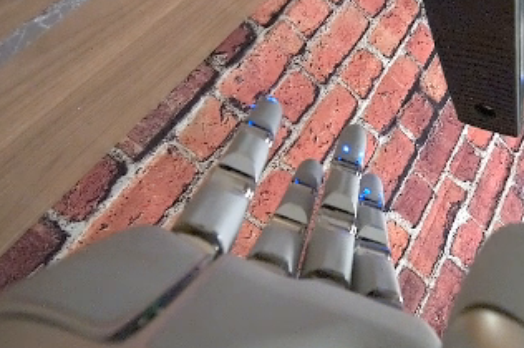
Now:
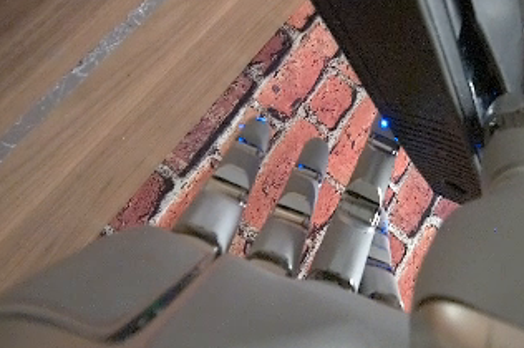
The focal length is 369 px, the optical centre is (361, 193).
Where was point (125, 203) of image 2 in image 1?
[73, 184]
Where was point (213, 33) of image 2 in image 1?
[179, 12]
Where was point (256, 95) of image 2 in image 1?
[218, 84]
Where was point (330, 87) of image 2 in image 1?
[294, 82]
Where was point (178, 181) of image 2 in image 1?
[132, 166]
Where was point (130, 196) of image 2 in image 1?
[78, 178]
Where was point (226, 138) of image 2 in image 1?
[186, 125]
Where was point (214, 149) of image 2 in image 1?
[172, 136]
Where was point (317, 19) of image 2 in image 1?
[282, 15]
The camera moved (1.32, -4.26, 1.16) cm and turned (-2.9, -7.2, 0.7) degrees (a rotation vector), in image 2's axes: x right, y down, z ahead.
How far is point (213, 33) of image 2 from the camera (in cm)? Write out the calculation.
Match in image 1: (179, 12)
Lens distortion: small, but non-square pixels can throw off triangulation
Depth ≈ 42.9 cm
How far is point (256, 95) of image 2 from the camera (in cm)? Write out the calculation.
Match in image 1: (218, 84)
Lens distortion: small, but non-square pixels can throw off triangulation
Depth ≈ 59.0 cm
